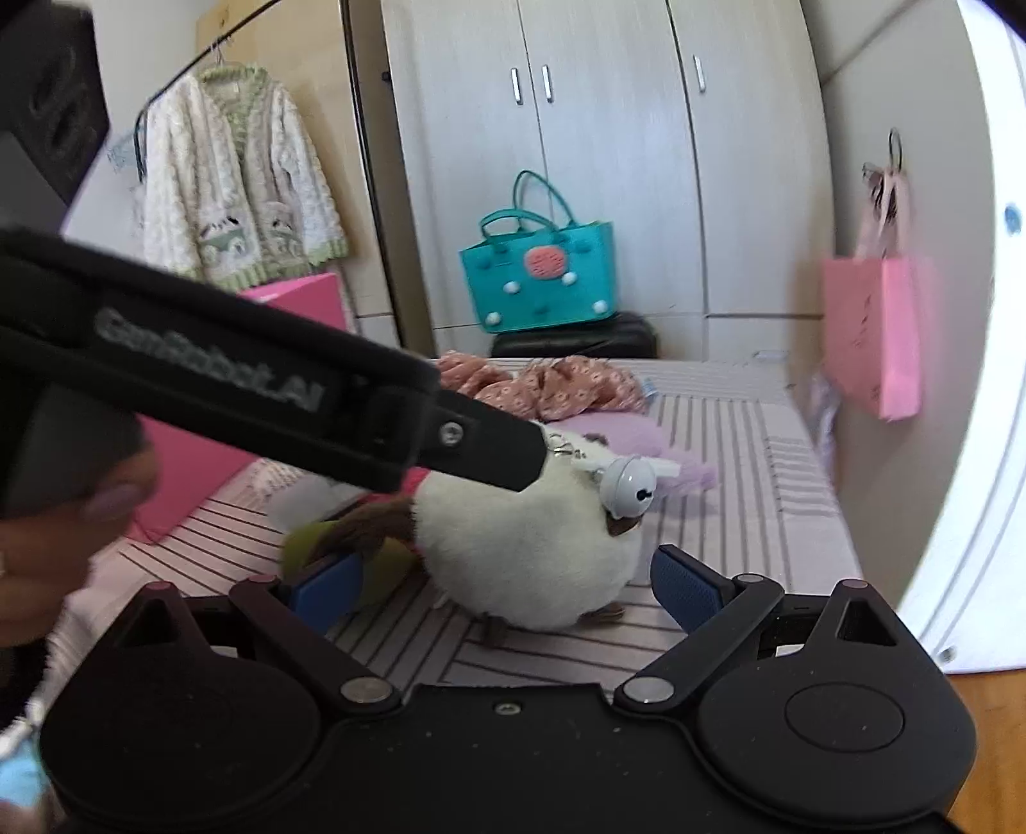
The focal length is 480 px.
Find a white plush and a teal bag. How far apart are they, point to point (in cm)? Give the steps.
White plush: pixel (536, 557), depth ≈ 14.8 cm
Teal bag: pixel (550, 276), depth ≈ 92.4 cm
Difference in the image plane ≈ 38.6 cm
Depth difference = 92.4 - 14.8 = 77.6 cm
Total distance = √(difference in the image plane² + depth difference²) = √(38.6² + 77.6²) = 86.7 cm
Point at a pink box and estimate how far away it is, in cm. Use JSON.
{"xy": [197, 464], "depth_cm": 28.3}
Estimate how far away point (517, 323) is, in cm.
100.3
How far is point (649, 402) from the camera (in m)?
0.34
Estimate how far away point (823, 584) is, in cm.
16.4
